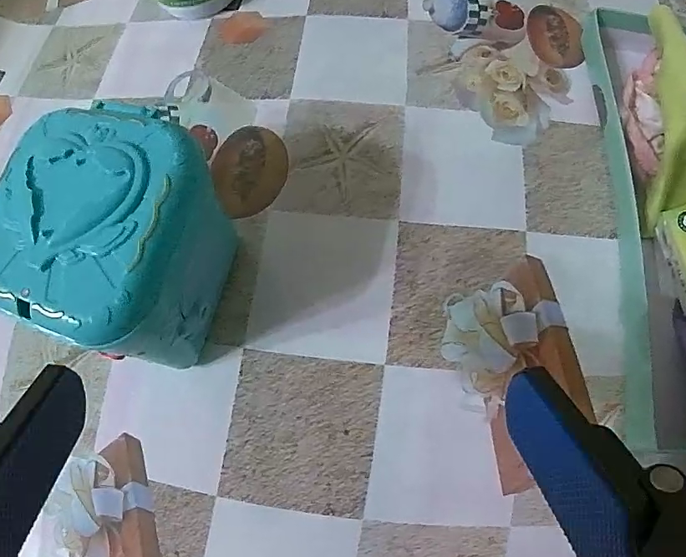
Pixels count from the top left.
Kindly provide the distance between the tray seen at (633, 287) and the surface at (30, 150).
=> 25.1 centimeters
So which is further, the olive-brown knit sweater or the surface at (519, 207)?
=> Can't see any olive-brown knit sweater
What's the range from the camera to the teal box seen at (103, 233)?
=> 14.5 centimeters
